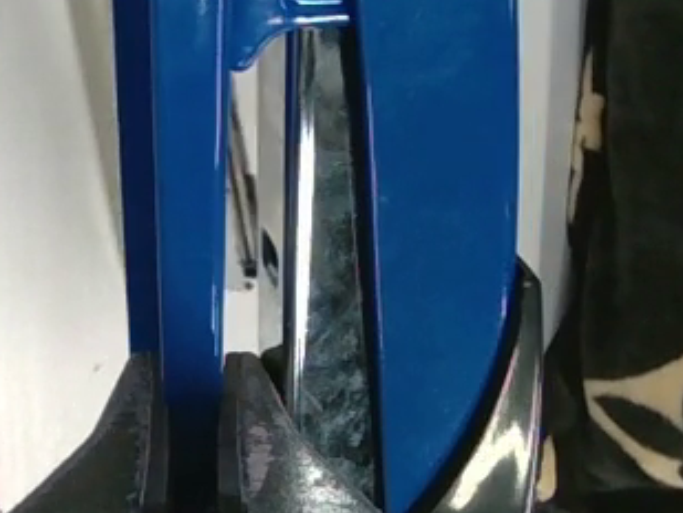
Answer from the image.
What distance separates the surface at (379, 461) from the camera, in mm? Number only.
139
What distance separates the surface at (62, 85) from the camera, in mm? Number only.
250
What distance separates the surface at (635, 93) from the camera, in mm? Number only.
557
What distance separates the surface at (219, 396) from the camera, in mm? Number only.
118
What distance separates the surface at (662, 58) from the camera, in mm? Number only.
539
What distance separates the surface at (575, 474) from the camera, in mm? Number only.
609
